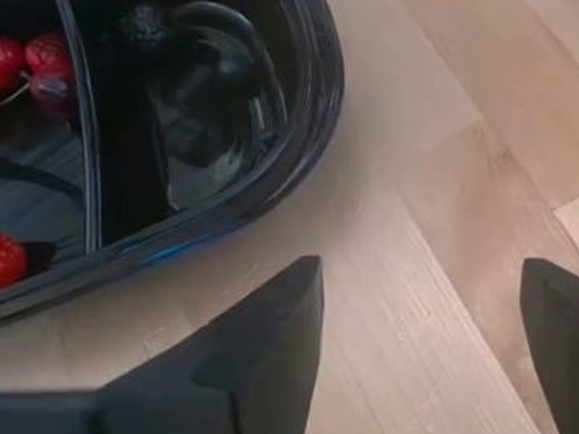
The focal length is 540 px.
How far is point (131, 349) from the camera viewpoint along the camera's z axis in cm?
21.5

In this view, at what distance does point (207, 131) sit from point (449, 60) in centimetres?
10.9

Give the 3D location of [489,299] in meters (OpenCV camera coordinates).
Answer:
(0.072, 0.030, 0.187)

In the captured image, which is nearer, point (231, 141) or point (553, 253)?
point (553, 253)

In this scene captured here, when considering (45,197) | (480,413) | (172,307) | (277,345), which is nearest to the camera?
(277,345)

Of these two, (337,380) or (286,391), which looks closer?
(286,391)

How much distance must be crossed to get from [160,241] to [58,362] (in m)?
0.08

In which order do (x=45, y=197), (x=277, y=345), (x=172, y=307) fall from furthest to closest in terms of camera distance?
1. (x=45, y=197)
2. (x=172, y=307)
3. (x=277, y=345)

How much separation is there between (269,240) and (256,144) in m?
0.04

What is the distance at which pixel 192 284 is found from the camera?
218 millimetres

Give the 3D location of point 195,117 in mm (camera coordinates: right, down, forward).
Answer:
(-39, -43, 240)

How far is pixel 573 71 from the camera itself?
209 mm

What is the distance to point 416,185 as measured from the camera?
8.22 inches

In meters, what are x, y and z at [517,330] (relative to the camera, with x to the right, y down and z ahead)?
(0.080, 0.041, 0.181)

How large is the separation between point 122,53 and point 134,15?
18 millimetres

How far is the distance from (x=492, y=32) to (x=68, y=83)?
182 mm

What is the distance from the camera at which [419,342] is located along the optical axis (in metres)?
0.19

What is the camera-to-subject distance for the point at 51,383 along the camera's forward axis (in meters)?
0.22

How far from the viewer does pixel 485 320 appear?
0.607 feet

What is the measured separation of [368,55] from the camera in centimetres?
23.6

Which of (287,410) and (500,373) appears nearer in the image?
(287,410)

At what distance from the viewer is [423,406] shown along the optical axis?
181 mm

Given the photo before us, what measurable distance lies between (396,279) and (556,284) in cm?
11.5
